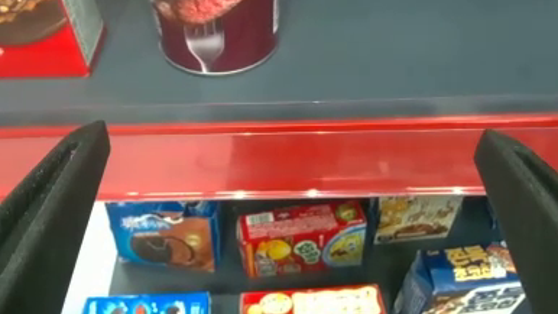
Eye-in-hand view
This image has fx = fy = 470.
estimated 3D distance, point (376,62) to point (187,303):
0.318 m.
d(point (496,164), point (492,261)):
0.349 m.
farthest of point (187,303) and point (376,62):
Point (187,303).
